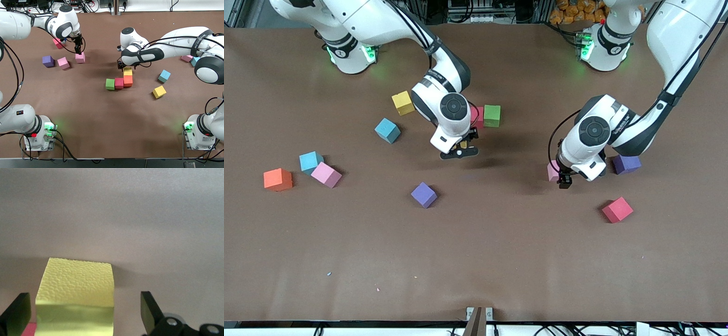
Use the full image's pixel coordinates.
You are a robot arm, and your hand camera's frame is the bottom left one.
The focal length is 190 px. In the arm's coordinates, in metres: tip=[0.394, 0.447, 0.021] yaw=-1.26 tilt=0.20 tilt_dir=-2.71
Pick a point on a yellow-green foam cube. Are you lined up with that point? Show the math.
Yellow-green foam cube: at (75, 296)
Where the gripper would land: (85, 294)
Gap right in the image ≈ -0.007 m
Gap up in the image ≈ 0.019 m
Image right, in the arm's axes = (cos(yaw), sin(yaw)) = (cos(-1.26), sin(-1.26)) = (0.306, -0.952)
Image up, in the arm's axes = (-sin(yaw), cos(yaw)) = (0.952, 0.306)
Move = gap right · image right + gap up · image up = -0.007 · (0.306, -0.952) + 0.019 · (0.952, 0.306) = (0.016, 0.012) m
Goal = tip + move = (0.394, 0.447) + (0.016, 0.012) = (0.410, 0.459) m
Length of the move = √(0.016² + 0.012²) = 0.02000 m
Lined up (within 0.02 m)? 0.02000 ≥ 0.02, so no
